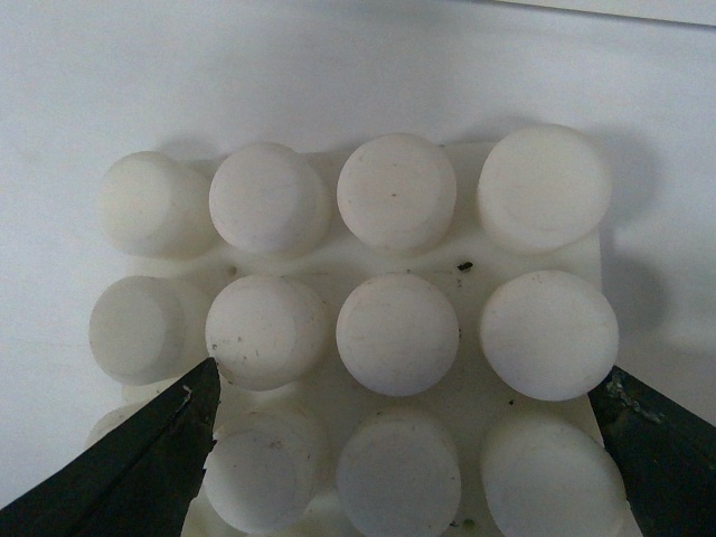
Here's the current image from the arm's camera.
Which has more distance from the camera: the surface at 632,122 or the surface at 412,308? -> My answer is the surface at 632,122.
Need depth of the surface at 317,87 from the camera. -> Somewhere near 13 centimeters.
Of the surface at 558,416 and the surface at 78,413, which lies nearer to the camera? -> the surface at 558,416
Give the depth of the surface at 609,97 relative to the camera. -> I'd estimate 11 centimeters.
Distance between the surface at 317,87 and the surface at 412,308 please -> Estimated: 8 centimeters.
I'd like the distance from the camera to the surface at 274,247. -> It's about 10 centimeters away.
The surface at 78,413 and the surface at 632,122: distance? -> It's about 18 centimeters.
How far from the surface at 558,416 is the surface at 274,247? -> Roughly 7 centimeters in a straight line.
